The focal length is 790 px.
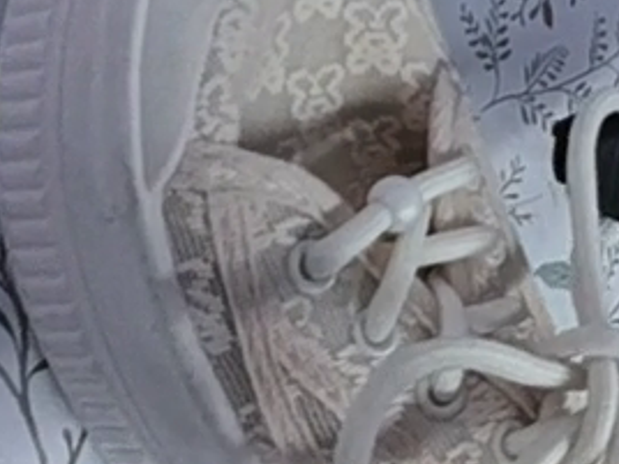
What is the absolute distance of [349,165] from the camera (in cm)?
15.9

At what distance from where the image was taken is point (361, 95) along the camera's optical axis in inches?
6.20

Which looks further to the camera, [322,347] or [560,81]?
[560,81]

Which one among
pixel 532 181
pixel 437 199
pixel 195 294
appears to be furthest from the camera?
pixel 532 181

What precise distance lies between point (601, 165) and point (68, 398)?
12.0cm

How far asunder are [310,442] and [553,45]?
0.20 m

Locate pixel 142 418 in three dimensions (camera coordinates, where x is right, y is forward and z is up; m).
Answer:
(-0.029, 0.129, -0.032)

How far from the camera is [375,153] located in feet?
0.53

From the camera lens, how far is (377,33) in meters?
0.15

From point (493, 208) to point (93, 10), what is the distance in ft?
0.29

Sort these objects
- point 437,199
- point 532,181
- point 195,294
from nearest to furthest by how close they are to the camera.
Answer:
point 195,294, point 437,199, point 532,181

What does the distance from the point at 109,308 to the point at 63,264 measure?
12 millimetres

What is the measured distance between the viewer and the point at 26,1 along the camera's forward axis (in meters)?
0.13

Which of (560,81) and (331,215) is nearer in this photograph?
(331,215)

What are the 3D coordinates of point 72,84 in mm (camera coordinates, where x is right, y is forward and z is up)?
(-38, 119, 22)

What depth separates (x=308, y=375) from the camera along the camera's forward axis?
0.12 m

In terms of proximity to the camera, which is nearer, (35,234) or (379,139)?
(35,234)

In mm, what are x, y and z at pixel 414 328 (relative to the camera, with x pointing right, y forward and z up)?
(18, 134, -17)

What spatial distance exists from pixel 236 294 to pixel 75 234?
0.03 meters

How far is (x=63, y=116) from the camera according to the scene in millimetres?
120

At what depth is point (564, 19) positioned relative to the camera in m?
0.28

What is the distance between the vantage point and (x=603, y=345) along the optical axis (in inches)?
4.95

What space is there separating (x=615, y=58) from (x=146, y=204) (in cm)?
25.6
